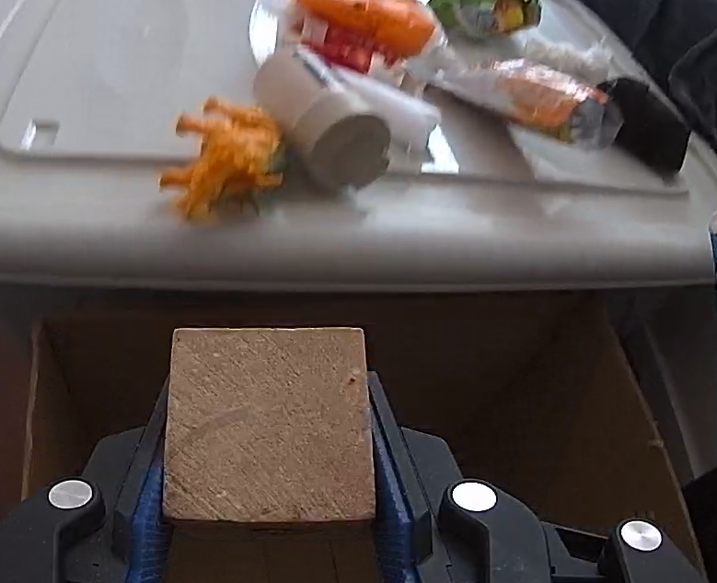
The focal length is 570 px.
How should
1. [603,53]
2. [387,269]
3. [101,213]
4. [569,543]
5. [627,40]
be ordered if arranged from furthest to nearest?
[627,40] > [603,53] > [387,269] > [101,213] > [569,543]

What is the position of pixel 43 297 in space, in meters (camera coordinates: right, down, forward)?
(-0.172, 0.005, 0.277)

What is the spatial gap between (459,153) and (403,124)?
0.047 m

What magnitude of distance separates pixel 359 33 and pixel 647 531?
0.367m

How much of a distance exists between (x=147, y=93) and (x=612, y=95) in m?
0.343

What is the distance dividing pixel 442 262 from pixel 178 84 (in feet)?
0.667

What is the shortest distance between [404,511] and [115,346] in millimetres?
267

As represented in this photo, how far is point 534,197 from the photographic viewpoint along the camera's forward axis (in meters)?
0.348

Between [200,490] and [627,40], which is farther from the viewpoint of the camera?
[627,40]

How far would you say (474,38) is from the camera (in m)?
0.473

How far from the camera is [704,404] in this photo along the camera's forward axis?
514 millimetres

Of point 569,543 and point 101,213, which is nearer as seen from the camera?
point 569,543

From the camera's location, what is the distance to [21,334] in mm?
322

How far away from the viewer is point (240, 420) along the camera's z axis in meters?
0.091

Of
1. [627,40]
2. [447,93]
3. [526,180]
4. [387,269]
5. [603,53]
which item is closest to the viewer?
[387,269]

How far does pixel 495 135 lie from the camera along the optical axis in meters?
0.381

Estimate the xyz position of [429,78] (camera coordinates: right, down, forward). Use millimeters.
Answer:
(56, -155, 397)

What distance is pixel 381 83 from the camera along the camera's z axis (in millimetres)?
356

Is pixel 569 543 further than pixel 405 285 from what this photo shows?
No

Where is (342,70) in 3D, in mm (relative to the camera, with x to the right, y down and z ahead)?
(-7, -142, 346)

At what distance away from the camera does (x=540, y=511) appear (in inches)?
17.07

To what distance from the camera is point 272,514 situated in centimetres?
8.3

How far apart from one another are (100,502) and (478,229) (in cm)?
26.5
